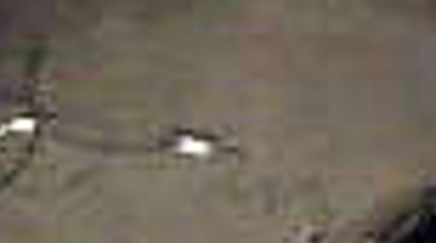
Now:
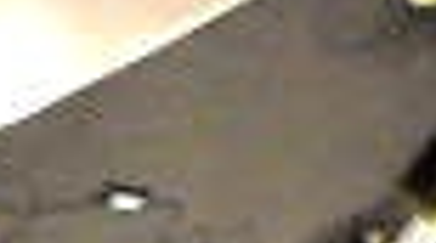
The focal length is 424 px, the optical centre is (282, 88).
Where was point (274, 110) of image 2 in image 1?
[336, 66]
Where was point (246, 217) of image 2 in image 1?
[315, 175]
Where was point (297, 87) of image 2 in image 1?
[358, 45]
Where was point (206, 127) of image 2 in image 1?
[269, 79]
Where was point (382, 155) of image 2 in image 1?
out of view
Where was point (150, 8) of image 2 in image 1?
out of view
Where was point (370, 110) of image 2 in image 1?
out of view
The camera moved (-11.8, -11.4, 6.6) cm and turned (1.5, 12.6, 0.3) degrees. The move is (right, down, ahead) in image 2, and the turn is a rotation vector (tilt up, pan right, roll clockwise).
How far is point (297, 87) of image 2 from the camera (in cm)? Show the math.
Match in image 1: (358, 45)
Lens distortion: small
Without the rotation = (358, 45) rotated by (-1.5, -12.6, -0.3) degrees = (264, 57)
Parallax in x = 264 - 297 = -33 px
Pixels from centre = 264 - 282 = -18 px
Depth = (focal length * move right - pixels from centre * move ahead) / parallax = (424 * (-11.8) - (-18) * 6.6) / (-33) = (-5003.2 - (-118.8)) / (-33) = -4884.4 / (-33) = 148.0 cm
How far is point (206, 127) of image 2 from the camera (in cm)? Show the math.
Match in image 1: (269, 79)
Lens distortion: small
Without the rotation = (269, 79) rotated by (-1.5, -12.6, -0.3) degrees = (173, 90)
Parallax in y = 90 - 127 = -37 px
Pixels from centre = 90 - 88 = 2 px
Depth = (focal length * move down - pixels from centre * move ahead) / parallax = (424 * (-11.4) - 2 * 6.6) / (-37) = (-4833.6 - 13.2) / (-37) = -4846.8 / (-37) = 131.0 cm
